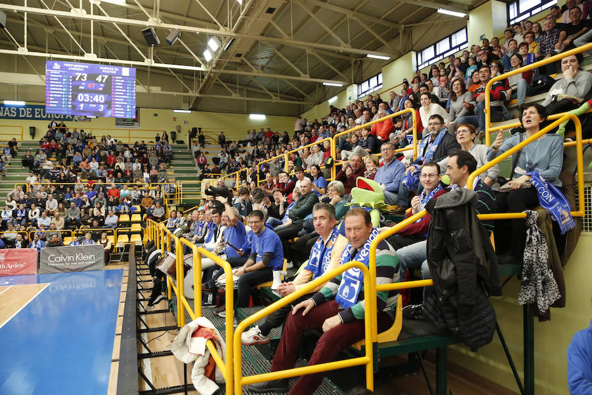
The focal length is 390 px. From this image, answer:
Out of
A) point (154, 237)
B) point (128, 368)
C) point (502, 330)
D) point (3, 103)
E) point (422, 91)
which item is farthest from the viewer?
point (3, 103)

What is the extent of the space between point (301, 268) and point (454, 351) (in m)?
2.05

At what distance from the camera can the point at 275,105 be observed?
82.1 feet

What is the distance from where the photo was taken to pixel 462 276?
2.35m

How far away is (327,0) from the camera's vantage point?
12672mm

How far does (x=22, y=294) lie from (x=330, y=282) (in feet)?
29.5

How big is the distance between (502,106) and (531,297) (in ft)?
12.3

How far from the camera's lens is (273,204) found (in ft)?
25.3

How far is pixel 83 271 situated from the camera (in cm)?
1212

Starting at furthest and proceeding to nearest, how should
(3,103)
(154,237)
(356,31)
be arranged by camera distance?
(3,103), (356,31), (154,237)

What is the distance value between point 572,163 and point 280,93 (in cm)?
2078

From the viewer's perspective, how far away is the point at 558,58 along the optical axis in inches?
151

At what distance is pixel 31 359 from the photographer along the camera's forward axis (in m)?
5.03

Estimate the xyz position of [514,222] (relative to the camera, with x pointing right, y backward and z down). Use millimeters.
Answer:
(1746, -3117, 197)

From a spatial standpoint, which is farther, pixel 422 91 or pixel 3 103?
pixel 3 103

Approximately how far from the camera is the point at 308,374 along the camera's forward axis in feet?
7.29

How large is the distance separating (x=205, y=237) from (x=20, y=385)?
3.48m

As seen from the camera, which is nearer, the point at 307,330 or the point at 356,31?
the point at 307,330

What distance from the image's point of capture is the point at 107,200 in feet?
50.6

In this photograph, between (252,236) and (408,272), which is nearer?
(408,272)

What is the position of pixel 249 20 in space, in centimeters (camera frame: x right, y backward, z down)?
(-133, -1116, -507)

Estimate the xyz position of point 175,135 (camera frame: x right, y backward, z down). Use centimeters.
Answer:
(-740, -2408, -383)

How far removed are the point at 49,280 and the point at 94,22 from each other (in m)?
11.7
